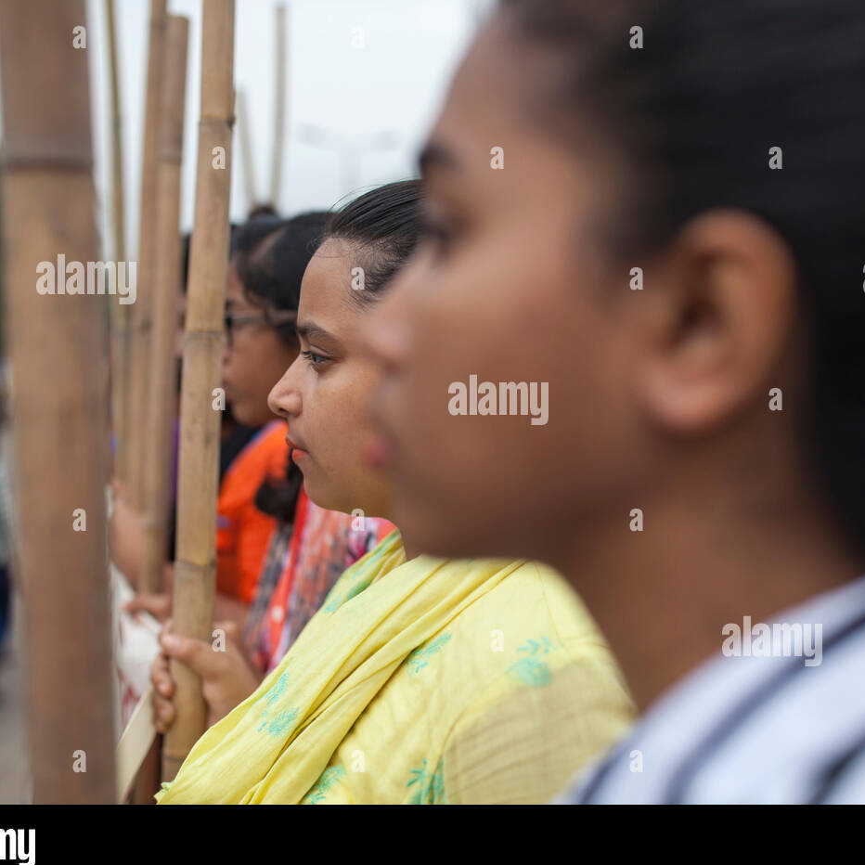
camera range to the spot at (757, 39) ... 779 mm
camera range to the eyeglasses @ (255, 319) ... 1660 mm
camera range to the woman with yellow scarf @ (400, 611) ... 1141 mm
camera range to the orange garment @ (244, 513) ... 1764 mm
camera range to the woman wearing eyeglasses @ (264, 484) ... 1688 mm
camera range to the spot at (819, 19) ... 779 mm
